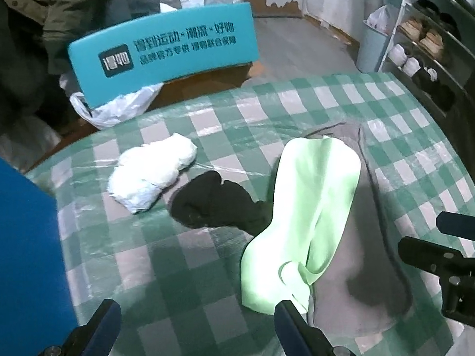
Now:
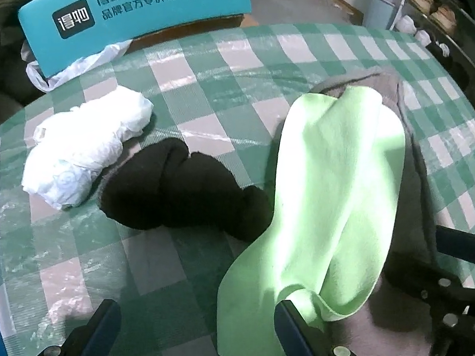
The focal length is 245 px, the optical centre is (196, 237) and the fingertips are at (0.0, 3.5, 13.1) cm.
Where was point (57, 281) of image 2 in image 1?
[130, 261]
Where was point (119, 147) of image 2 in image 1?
[177, 174]
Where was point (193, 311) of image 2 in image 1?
[224, 279]
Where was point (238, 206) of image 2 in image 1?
[252, 213]
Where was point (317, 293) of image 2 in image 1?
[303, 264]
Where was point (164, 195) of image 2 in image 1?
[210, 206]
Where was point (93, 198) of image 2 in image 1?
[155, 207]
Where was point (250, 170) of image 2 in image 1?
[258, 191]
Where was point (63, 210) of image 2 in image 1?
[134, 213]
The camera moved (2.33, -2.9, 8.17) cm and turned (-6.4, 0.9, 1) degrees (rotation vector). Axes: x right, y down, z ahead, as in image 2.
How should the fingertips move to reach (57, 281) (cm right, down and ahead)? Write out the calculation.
In image 1: (130, 261)
Lens distortion: too large to triangulate
Depth by eye ≈ 13.4 cm
Right of the camera ≈ -8.7 cm
Down from the camera ≈ 2.8 cm
From the fingertips = (right, down, depth) - fingertips = (-8.7, 2.8, 13.4) - (0.0, 3.5, 13.1) = (-8.7, -0.7, 0.3) cm
Between the fingers? no
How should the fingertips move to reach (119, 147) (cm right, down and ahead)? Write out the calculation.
In image 1: (177, 174)
Lens distortion: too large to triangulate
Depth by eye ≈ 13.5 cm
Right of the camera ≈ -4.6 cm
Down from the camera ≈ -5.4 cm
From the fingertips = (right, down, depth) - fingertips = (-4.6, -5.4, 13.5) - (0.0, 3.5, 13.1) = (-4.6, -8.9, 0.4) cm
Between the fingers? no
